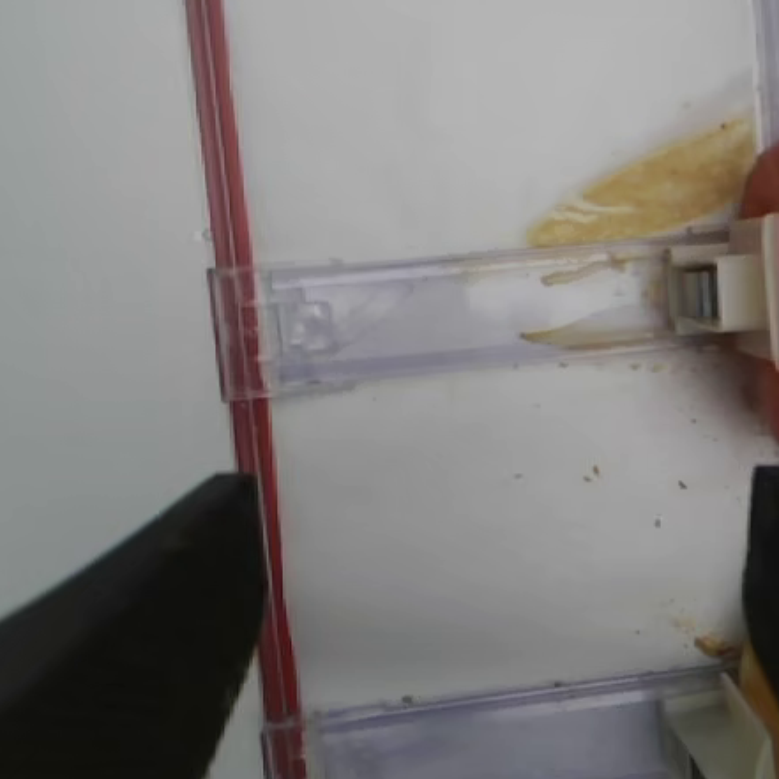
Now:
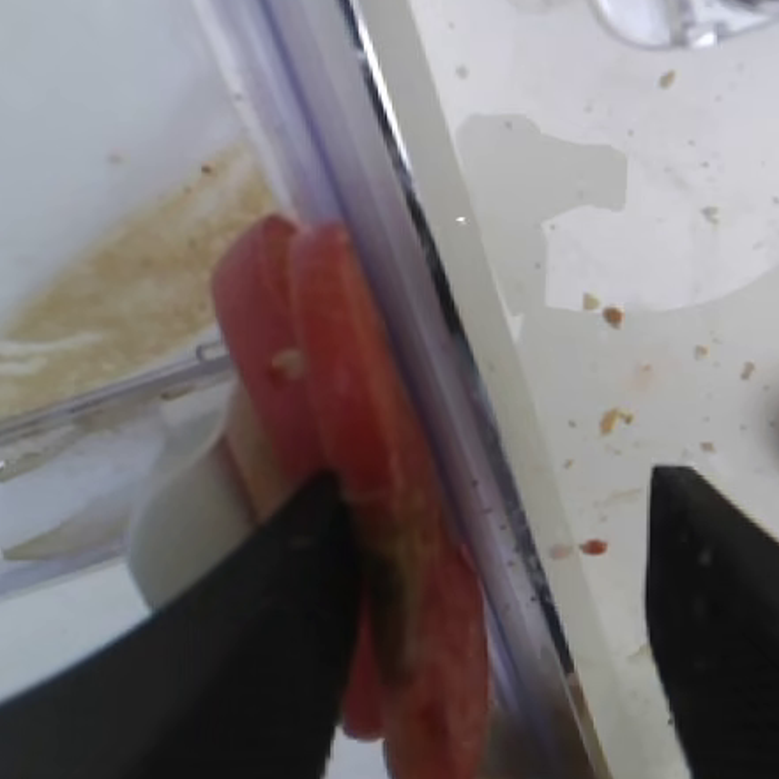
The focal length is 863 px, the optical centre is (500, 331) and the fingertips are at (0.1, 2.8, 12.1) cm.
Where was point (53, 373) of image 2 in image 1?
[598, 226]
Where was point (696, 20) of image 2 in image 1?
out of view
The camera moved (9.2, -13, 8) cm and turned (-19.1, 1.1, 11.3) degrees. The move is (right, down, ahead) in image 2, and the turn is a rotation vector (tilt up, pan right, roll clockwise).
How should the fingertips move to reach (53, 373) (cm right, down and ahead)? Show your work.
Same point in image 1: (598, 226)
Lens distortion: small
With the camera's turn undone = (598, 226) rotated by (19.1, -1.1, -11.3) degrees = (535, -106)
Disparity in x = 535 − 53 = 482 px
Pixels from centre = 535 − 500 = 35 px
Depth = (focal length × move right − pixels from centre × move ahead) / disparity = (863 × 9.2 − 35 × 8) / 482 = (7939.6 − 280) / 482 = 7659.6 / 482 = 15.9 cm
Right of the camera = (x − centre x) × depth / focal length = (53 − 500) × 15.9 / 863 = -8.2 cm
Down from the camera = (y − centre y) × depth / focal length = (373 − 331) × 15.9 / 863 = 0.8 cm
From the fingertips = (right, down, depth) − fingertips = (-8.2, 0.8, 15.9) − (0.1, 2.8, 12.1) = (-8.3, -2.0, 3.8) cm
Is that point where the fingertips would close? no
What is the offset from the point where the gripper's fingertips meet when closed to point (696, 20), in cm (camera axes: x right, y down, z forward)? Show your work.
Same point in image 1: out of view, so can't triangulate
Depth ≈ 10.5 cm
Right of the camera = (x − centre x) × depth / focal length = (696 − 500) × 10.5 / 863 = 2.4 cm
Down from the camera = (y − centre y) × depth / focal length = (20 − 331) × 10.5 / 863 = -3.8 cm
From the fingertips = (right, down, depth) − fingertips = (2.4, -3.8, 10.5) − (0.1, 2.8, 12.1) = (2.3, -6.6, -1.6) cm
Is that point where the fingertips would close? no
